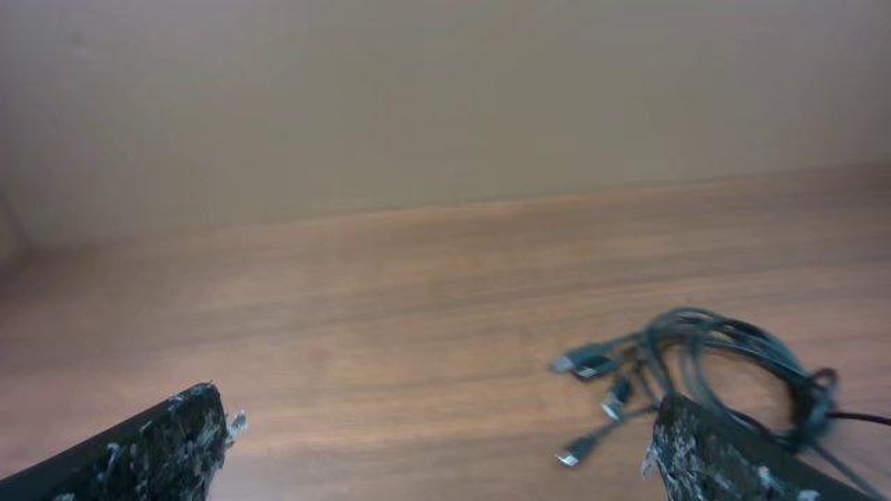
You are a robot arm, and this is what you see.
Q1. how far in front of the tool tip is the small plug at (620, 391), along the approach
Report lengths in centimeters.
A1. 16.9 cm.

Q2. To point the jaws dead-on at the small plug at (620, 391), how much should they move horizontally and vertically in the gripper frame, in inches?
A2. Right by 4.8 in, down by 6.1 in.

